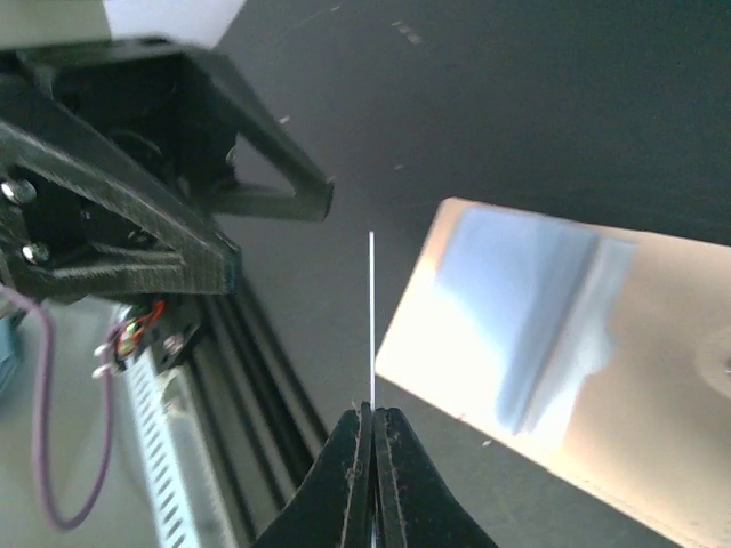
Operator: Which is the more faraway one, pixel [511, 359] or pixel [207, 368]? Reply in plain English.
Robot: Out of pixel [511, 359] and pixel [207, 368], the one further from the camera is pixel [207, 368].
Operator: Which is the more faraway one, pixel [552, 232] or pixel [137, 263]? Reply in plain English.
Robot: Out of pixel [552, 232] and pixel [137, 263], the one further from the camera is pixel [552, 232].
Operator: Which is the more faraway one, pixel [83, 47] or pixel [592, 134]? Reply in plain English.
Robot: Out of pixel [83, 47] and pixel [592, 134], the one further from the camera is pixel [592, 134].
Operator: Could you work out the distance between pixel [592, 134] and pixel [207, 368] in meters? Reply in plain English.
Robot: A string stretched from pixel [592, 134] to pixel [207, 368] would measure 0.303 m.
